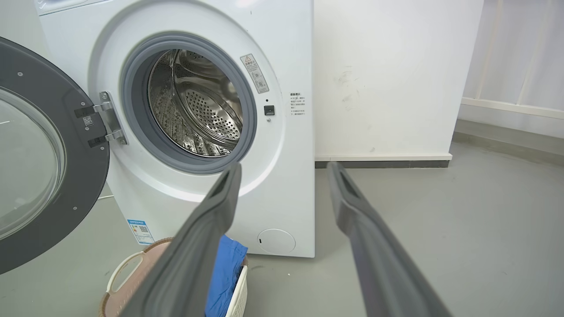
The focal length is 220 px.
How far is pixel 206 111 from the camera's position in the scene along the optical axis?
90.2 cm

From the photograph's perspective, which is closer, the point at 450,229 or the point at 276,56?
the point at 276,56

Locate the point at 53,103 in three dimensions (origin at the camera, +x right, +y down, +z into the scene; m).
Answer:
(-0.473, -0.110, 0.436)

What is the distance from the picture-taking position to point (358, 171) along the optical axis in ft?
3.727

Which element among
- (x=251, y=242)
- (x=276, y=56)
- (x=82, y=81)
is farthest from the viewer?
(x=251, y=242)

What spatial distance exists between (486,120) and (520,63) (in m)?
0.354

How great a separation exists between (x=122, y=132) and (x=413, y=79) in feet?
3.594

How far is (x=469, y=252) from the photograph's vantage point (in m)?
0.651

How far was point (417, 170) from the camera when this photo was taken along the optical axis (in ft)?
3.563

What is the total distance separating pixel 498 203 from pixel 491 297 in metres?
0.466

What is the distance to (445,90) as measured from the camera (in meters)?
0.928

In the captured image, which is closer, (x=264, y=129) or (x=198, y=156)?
(x=264, y=129)

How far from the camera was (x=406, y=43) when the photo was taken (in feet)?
2.868

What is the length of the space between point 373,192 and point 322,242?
0.378 m

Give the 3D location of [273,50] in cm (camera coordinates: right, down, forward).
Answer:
(-1.1, -20.2, 41.5)

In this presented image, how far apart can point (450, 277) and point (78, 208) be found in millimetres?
990

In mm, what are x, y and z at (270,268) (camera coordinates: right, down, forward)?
(-28, 350, 677)

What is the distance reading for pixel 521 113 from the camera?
3.977 feet

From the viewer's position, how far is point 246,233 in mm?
647

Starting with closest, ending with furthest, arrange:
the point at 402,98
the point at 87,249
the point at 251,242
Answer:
the point at 251,242, the point at 87,249, the point at 402,98

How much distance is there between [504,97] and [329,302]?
157.7 centimetres

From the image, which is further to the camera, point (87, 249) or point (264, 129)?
point (87, 249)

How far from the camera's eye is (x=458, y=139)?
1.314 m
